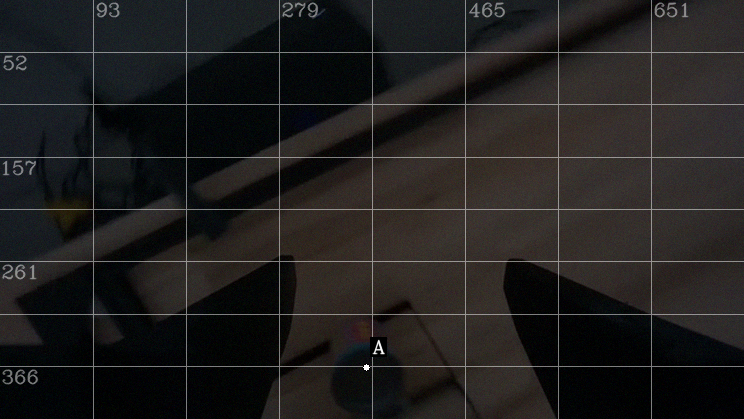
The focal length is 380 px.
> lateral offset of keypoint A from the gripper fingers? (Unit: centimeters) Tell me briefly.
Approximately 1.7 centimeters to the left.
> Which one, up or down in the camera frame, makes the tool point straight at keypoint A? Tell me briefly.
Shift down, then it points at keypoint A.
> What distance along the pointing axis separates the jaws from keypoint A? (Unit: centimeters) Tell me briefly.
It's 14.9 centimeters.
